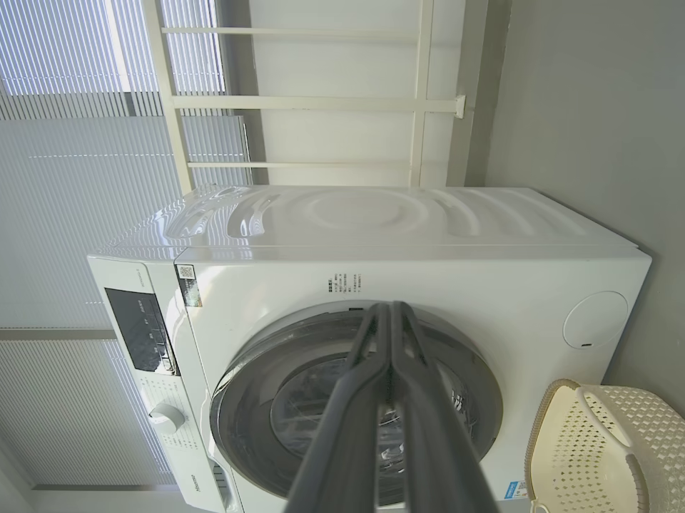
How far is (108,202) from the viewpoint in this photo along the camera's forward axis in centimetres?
131.5

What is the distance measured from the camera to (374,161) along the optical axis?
1171 mm

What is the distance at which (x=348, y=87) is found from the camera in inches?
42.83

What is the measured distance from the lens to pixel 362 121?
3.721 feet

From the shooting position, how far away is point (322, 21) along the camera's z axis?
1021 mm

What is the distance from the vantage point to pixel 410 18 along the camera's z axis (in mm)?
1020
